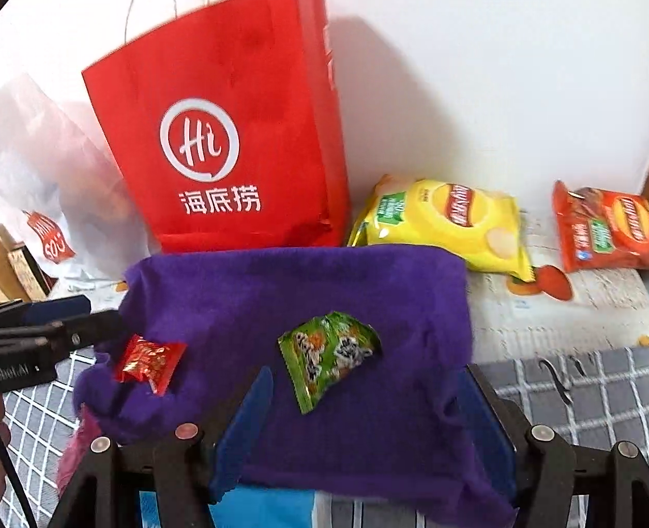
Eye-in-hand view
**Guess how far the point at (487, 293) is from the lens. No need to be exact.**
About 281 mm.

**depth of the point at (157, 328)
No need to be exact.**
About 306 mm.

**Tell me how far into the scene the point at (631, 317) sits, measured from the camera. No need to be exact.**
It's about 221 mm away.

**checking depth order, the point at (433, 233) or the point at (425, 424) nearer the camera?**
I'd say the point at (425, 424).

**Please give distance of the point at (425, 424) from the point at (487, 293). No need to be exact.**
Roughly 151 mm in a straight line.

